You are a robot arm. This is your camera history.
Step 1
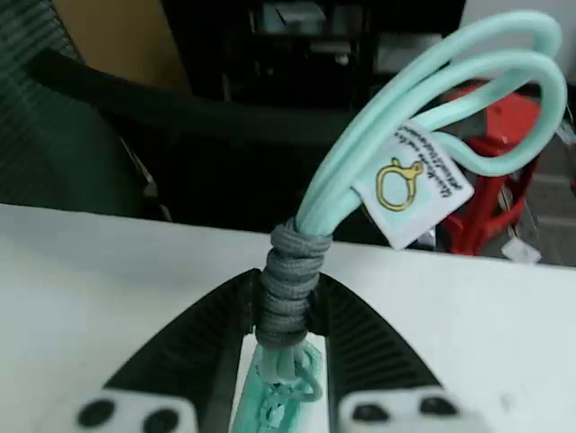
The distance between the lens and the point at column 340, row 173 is twelve centimetres.
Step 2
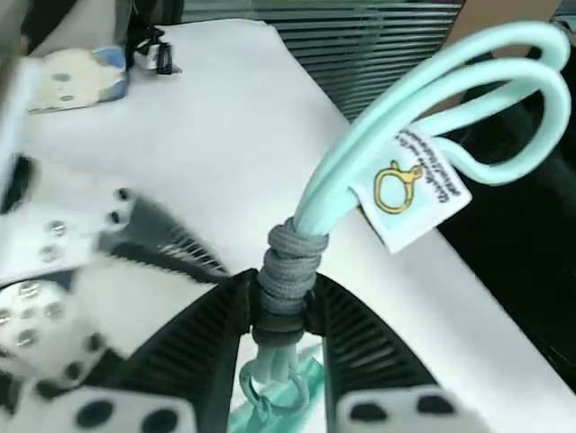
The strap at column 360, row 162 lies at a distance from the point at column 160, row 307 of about thirty-four centimetres.
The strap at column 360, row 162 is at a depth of twelve centimetres.
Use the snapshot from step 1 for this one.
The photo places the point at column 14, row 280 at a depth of forty-eight centimetres.
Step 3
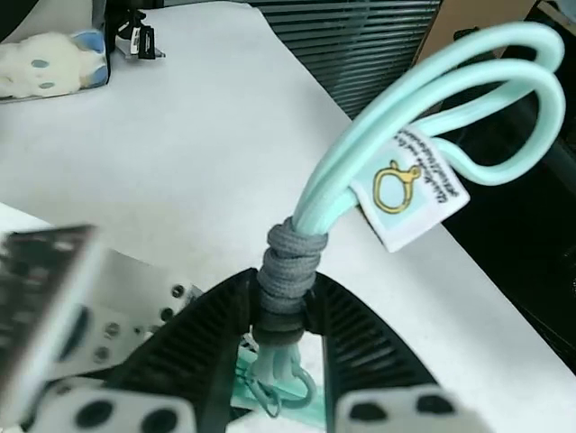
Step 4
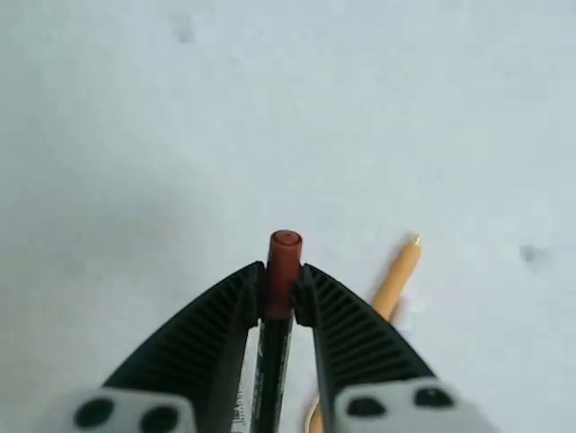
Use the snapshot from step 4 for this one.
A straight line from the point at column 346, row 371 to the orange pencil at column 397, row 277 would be fourteen centimetres long.
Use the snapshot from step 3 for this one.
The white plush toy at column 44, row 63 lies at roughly forty-seven centimetres from the camera.
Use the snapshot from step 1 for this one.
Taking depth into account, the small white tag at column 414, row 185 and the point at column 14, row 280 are fifty-one centimetres apart.
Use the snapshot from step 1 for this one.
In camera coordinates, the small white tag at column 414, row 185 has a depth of twelve centimetres.
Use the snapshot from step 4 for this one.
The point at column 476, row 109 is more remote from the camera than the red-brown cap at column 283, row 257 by nine centimetres.
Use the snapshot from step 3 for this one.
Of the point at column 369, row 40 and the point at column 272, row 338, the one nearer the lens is the point at column 272, row 338.
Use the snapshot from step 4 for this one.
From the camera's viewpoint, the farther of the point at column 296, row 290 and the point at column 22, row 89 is the point at column 22, row 89.
